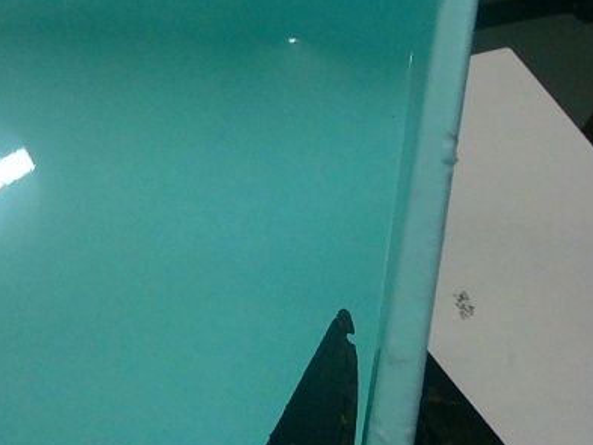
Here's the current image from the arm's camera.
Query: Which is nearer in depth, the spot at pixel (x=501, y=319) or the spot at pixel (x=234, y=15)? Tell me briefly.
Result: Should be the spot at pixel (x=234, y=15).
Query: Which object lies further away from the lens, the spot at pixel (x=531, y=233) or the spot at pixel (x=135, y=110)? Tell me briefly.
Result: The more distant is the spot at pixel (x=531, y=233).
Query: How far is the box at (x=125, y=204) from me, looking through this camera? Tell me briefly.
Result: It's 166 millimetres away.
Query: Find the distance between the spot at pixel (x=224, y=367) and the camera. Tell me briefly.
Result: Close to 156 millimetres.
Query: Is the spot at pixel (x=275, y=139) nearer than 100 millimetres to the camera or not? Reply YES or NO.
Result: NO
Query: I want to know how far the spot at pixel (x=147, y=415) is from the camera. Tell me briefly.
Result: 155 millimetres from the camera.
